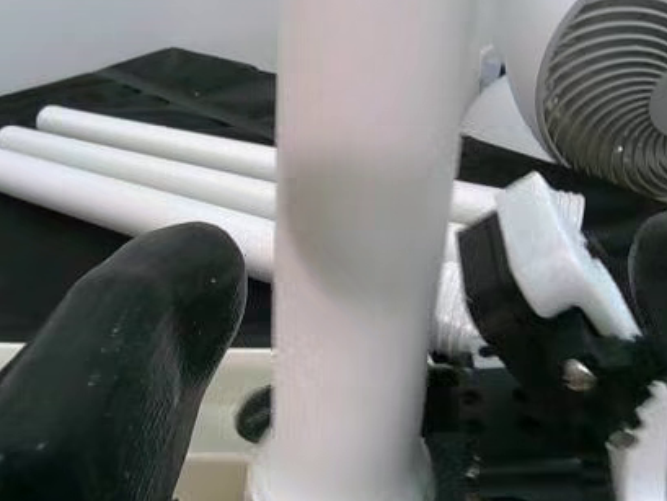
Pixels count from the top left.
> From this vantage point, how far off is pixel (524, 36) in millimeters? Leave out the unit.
541
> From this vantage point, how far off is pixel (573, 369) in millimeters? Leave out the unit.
135
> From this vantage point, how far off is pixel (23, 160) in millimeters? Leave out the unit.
469
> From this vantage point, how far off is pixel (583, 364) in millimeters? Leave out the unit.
133
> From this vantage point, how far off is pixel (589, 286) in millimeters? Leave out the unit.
132
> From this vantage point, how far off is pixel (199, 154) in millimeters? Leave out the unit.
495
